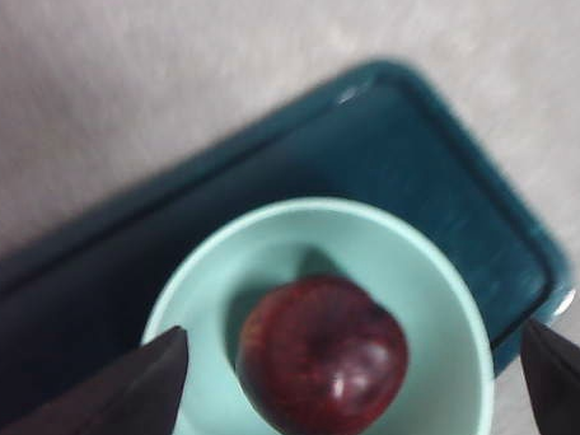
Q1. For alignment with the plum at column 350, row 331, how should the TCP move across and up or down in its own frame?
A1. 0.1 in to the left, 1.6 in down

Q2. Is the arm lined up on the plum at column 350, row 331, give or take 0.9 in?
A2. no

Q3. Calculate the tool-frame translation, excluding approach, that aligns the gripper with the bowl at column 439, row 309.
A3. 1.2 in to the right, 1.9 in down

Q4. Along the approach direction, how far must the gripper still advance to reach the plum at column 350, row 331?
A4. 2.6 in

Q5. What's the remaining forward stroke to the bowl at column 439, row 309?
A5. 3.6 in

